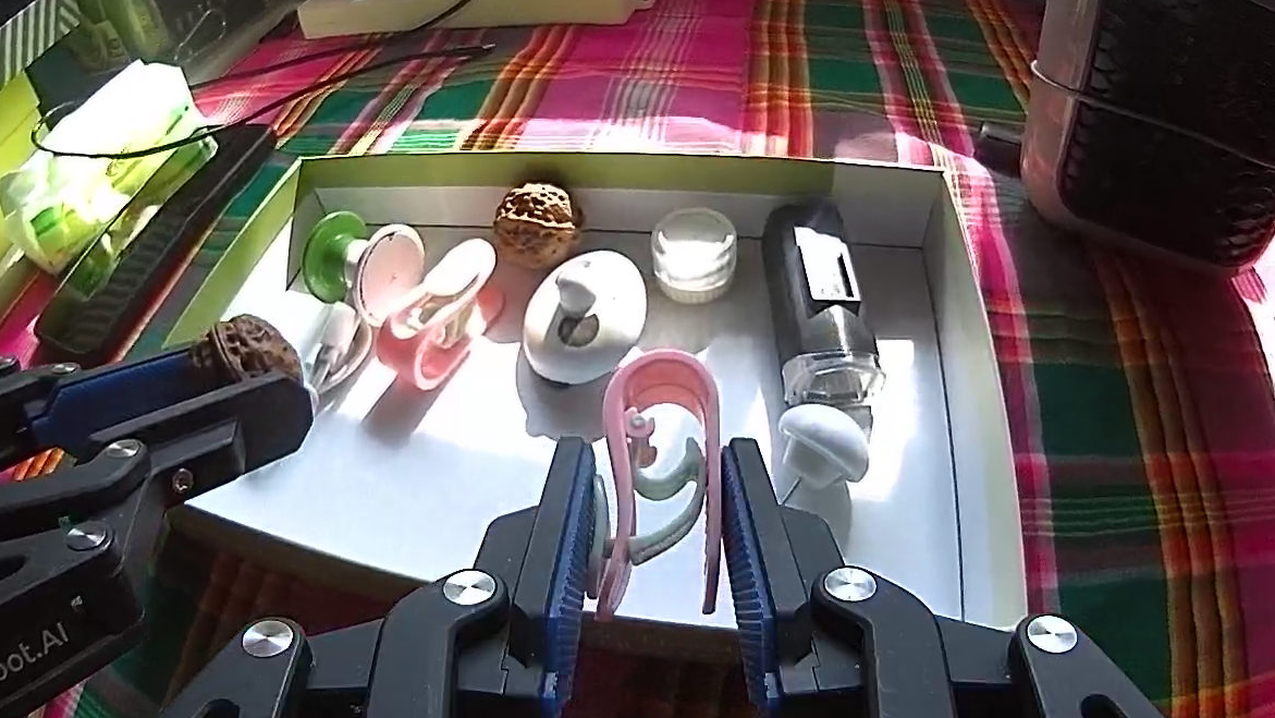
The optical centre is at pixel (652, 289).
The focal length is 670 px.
<question>Could you estimate the x, y, z coordinates of the small heater relative to the camera? I'd like them in meters, and the axes are x right, y forward, z up.</question>
<answer>(0.170, 0.151, 0.073)</answer>
<question>camera frame is x right, y forward, z up. where is the walnut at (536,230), in meters?</question>
<answer>(-0.036, 0.212, 0.019)</answer>
<question>how far is the pink clip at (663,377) from the camera along each axis (x right, y forward, z up)? give three numbers in meters.</question>
<answer>(0.003, 0.124, -0.016)</answer>
